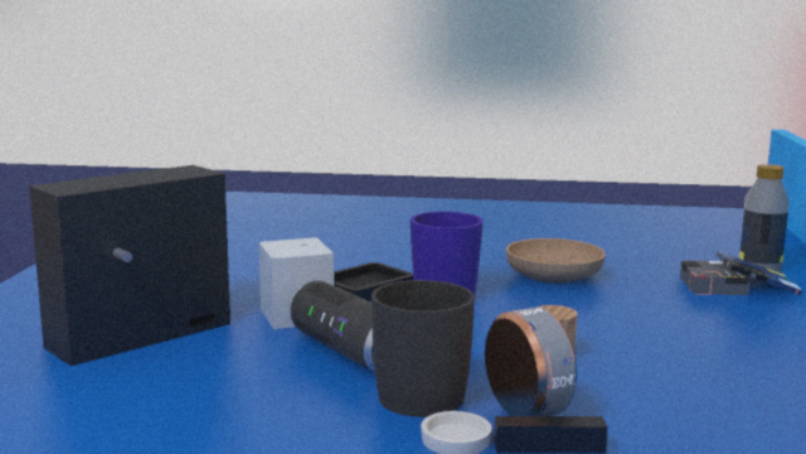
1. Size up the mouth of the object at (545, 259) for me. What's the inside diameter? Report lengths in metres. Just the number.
0.11
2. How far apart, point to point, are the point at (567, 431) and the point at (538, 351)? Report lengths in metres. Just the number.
0.06
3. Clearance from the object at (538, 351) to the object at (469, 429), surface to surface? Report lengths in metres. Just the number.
0.03
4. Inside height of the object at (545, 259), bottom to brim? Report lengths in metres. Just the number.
0.03
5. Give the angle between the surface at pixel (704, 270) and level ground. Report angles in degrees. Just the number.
1
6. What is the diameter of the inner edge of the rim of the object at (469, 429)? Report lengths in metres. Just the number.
0.04
